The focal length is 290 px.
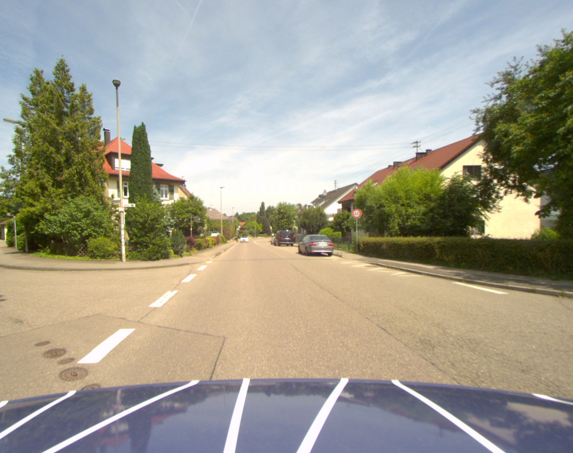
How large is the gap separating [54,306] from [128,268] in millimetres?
6300

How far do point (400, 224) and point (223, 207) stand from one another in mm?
24644

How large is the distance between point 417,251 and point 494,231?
22.0 m

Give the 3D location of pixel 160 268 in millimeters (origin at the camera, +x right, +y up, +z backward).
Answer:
(-5903, -1960, -12662)

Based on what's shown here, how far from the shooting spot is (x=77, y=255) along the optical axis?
1326 cm

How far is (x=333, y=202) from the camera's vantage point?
55201 millimetres

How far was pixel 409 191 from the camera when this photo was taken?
2558 centimetres

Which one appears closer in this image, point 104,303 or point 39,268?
point 104,303

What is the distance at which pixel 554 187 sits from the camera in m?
8.96

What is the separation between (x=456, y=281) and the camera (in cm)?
982

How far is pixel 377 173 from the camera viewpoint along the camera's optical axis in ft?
162

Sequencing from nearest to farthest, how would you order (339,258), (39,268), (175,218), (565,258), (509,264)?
(565,258) → (509,264) → (39,268) → (339,258) → (175,218)

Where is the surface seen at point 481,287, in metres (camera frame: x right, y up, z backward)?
(5.35, -1.72, -8.98)

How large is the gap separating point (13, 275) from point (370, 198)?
82.5 feet

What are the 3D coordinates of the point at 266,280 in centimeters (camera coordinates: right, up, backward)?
(-77, -188, -1008)

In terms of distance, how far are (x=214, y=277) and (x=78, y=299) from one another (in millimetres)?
4562

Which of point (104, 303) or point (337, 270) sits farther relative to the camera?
point (337, 270)

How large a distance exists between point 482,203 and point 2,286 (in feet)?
86.6

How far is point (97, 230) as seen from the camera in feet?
43.9

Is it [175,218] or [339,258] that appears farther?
[175,218]

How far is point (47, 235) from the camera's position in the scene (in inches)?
515

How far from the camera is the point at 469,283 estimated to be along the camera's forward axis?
9.50 m

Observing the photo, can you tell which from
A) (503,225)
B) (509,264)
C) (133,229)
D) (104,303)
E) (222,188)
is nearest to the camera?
(104,303)
